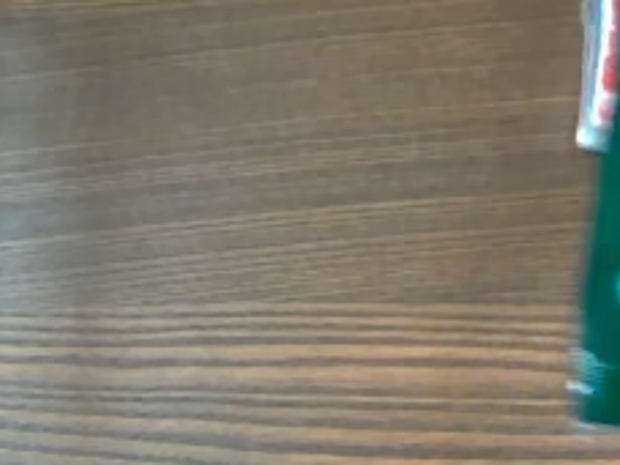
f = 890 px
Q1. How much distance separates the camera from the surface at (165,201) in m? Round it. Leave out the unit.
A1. 0.34

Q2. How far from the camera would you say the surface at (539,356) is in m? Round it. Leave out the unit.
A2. 0.33

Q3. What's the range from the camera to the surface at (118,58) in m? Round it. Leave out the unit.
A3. 0.35

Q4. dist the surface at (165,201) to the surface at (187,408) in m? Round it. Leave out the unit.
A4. 0.08

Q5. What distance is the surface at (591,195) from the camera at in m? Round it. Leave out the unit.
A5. 0.33

